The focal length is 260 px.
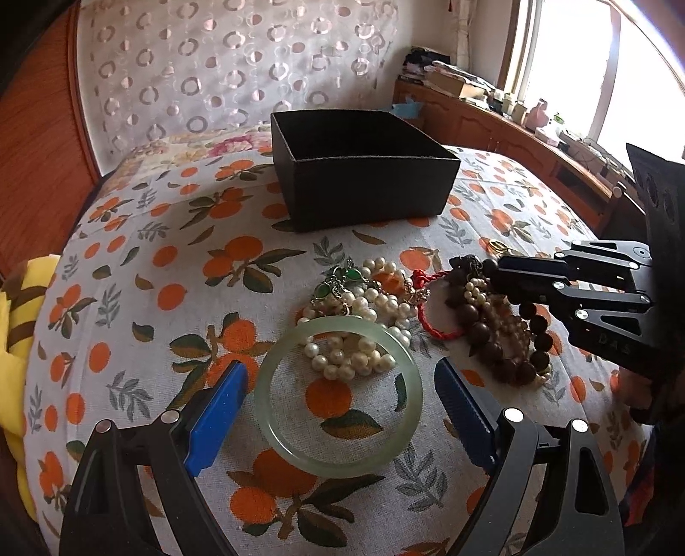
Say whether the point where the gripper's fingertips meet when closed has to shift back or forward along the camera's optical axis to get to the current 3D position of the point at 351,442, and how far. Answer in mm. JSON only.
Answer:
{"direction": "back", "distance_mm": 27}

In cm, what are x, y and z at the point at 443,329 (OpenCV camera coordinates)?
(5.8, 2.2, 14.3)

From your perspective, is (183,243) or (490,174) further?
(490,174)

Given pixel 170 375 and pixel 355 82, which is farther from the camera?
pixel 355 82

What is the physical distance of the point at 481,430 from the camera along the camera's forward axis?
0.216 feet

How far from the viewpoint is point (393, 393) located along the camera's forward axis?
0.12m

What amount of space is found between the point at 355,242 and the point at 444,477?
154mm

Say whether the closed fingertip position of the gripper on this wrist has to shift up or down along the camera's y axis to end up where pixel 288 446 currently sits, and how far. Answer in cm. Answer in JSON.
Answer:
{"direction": "down", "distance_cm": 3.1}

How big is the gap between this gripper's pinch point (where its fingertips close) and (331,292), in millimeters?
35

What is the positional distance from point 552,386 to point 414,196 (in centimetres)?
16.8

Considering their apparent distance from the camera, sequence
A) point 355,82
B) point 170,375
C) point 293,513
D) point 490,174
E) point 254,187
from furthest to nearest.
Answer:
1. point 355,82
2. point 490,174
3. point 254,187
4. point 170,375
5. point 293,513

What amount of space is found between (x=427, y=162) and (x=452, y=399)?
0.15 metres

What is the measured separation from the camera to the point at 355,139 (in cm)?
24.5

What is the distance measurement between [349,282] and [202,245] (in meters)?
0.11

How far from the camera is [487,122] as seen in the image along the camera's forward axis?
112.3 cm

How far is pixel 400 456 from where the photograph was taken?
100 millimetres

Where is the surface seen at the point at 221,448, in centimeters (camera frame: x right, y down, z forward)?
(-5.4, 7.1, 9.4)

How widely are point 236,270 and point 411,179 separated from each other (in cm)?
13.3

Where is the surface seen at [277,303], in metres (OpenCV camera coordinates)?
(-0.036, 0.007, 0.145)

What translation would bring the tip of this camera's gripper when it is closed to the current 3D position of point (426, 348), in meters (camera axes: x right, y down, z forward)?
(0.046, -0.004, 0.004)

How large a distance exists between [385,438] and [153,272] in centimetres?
17.7

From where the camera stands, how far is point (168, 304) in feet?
0.45

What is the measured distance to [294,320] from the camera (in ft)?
0.46

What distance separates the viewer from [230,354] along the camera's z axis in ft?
0.40

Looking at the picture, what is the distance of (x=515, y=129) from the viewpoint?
975mm

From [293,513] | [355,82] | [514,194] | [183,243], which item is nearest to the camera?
[293,513]

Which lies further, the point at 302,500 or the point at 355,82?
the point at 355,82
